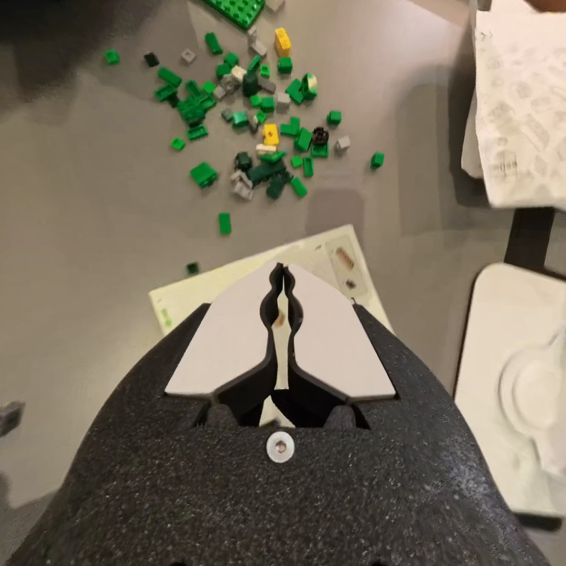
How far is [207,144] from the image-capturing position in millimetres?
194

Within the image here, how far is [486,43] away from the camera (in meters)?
0.199

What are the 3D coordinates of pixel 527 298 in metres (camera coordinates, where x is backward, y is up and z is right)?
(-0.235, -0.015, 0.242)

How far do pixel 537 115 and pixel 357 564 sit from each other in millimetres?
309

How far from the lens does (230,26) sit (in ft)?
0.658

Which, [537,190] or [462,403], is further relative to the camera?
[462,403]

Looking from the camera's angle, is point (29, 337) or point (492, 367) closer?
point (29, 337)

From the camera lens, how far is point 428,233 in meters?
0.225

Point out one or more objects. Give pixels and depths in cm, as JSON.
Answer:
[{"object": "pale paper instruction sheet", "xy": [340, 257], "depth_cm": 21.0}, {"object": "grey table", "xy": [76, 199], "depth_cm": 17.7}]

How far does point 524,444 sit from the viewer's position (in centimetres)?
22.8

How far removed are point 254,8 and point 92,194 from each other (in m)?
0.202

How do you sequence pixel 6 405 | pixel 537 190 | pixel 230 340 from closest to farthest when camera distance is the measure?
pixel 230 340 → pixel 6 405 → pixel 537 190

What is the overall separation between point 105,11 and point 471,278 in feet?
1.263

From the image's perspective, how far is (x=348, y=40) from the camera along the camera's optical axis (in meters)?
0.218

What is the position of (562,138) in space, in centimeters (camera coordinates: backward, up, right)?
(-19.4, 11.9, 22.9)

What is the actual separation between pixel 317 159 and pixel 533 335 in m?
0.271

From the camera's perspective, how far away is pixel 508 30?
208 millimetres

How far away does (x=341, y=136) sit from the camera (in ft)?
0.702
